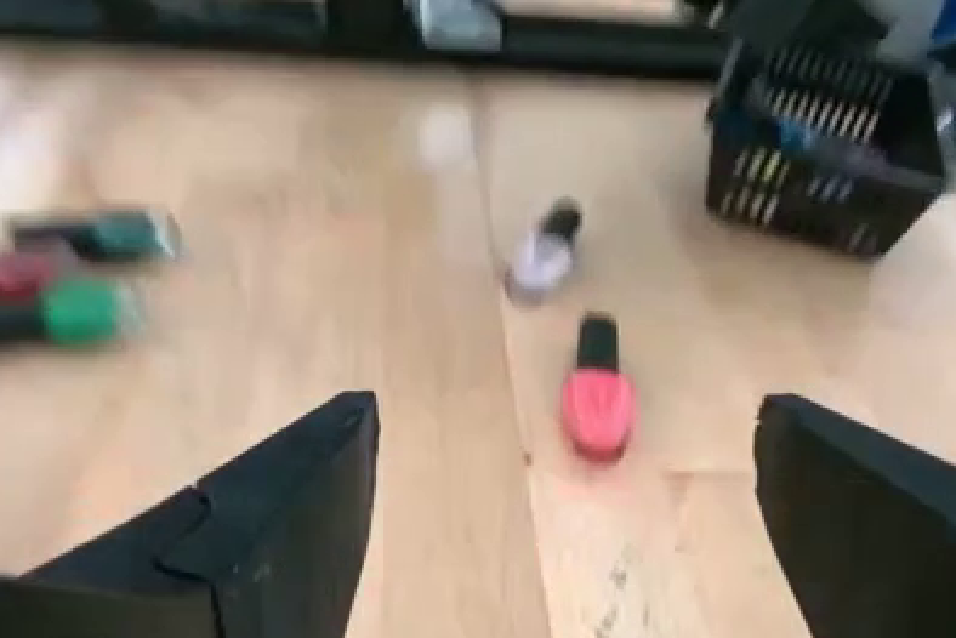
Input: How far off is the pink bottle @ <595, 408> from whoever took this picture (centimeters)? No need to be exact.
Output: The depth is 27 centimeters.
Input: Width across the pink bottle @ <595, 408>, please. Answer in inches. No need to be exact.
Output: Looks like 1 inch.
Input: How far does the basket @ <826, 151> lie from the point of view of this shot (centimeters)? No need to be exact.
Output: Roughly 35 centimeters.
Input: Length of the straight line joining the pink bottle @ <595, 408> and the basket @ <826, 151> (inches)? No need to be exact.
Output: 7 inches or so.
